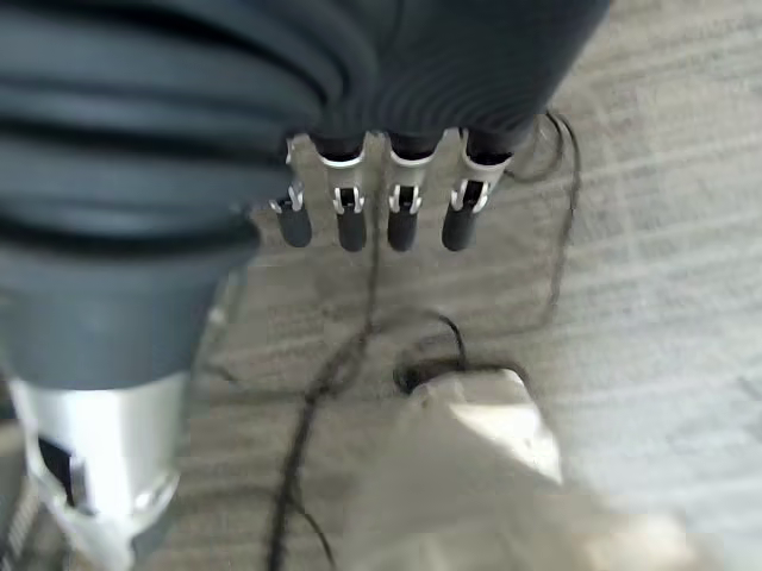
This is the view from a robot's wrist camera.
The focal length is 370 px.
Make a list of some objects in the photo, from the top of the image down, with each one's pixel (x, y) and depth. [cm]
- black cable: [555, 161], 57.1 cm
- black cable: [339, 372], 61.0 cm

